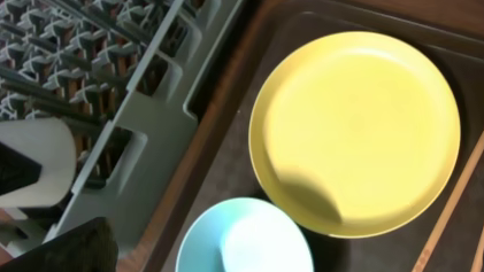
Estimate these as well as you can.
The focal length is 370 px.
Measured across, the yellow plate comes to 185 mm.
The longer chopstick seen at (x=468, y=169) lies at roughly 308 mm from the camera.
Out of the yellow plate and the grey dish rack, the one further from the camera is the grey dish rack.
